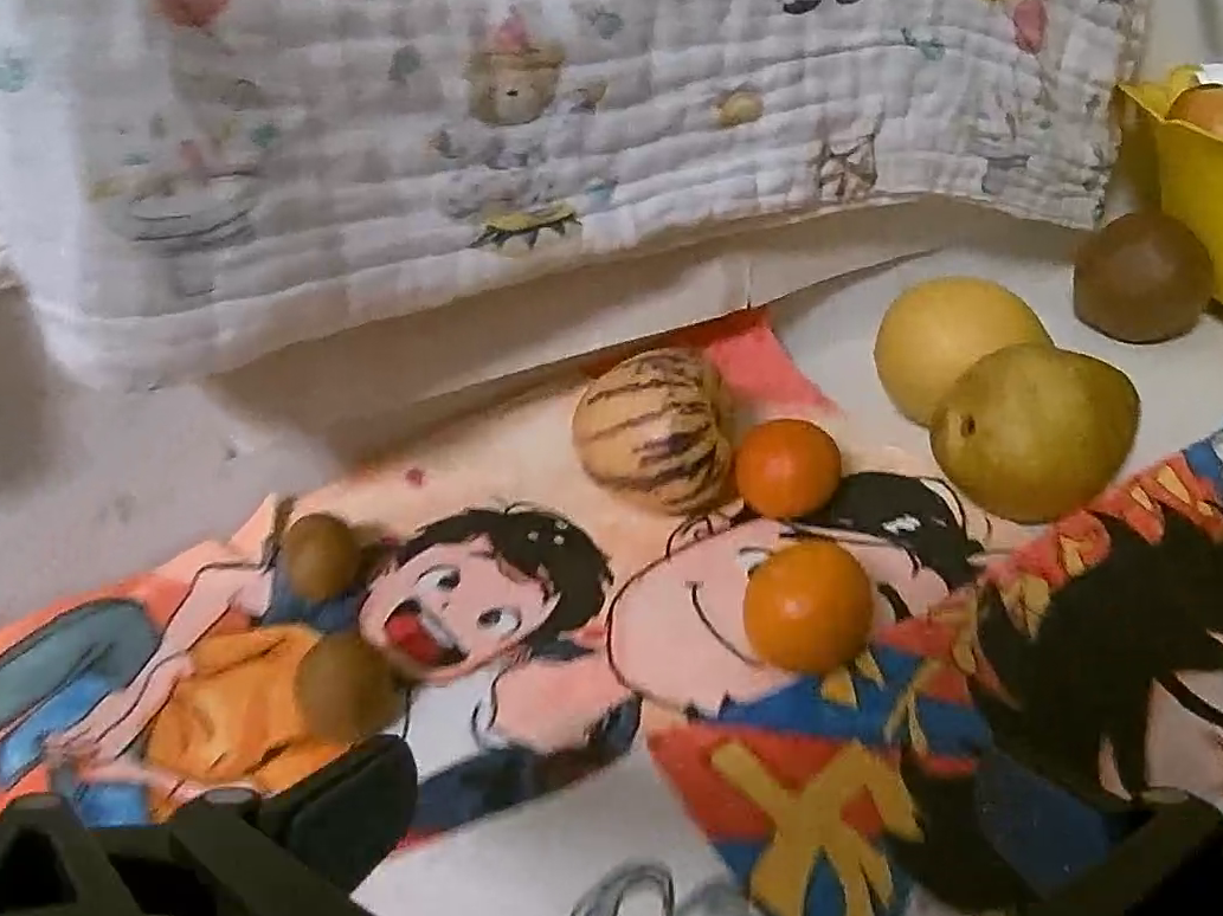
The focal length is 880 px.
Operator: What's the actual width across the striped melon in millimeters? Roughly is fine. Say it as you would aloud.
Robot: fifty-three millimetres
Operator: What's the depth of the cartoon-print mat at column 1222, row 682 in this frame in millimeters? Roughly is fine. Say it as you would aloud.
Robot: one hundred ninety-nine millimetres
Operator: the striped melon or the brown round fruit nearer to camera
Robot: the striped melon
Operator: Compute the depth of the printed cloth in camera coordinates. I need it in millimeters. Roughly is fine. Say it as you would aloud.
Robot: two hundred nineteen millimetres
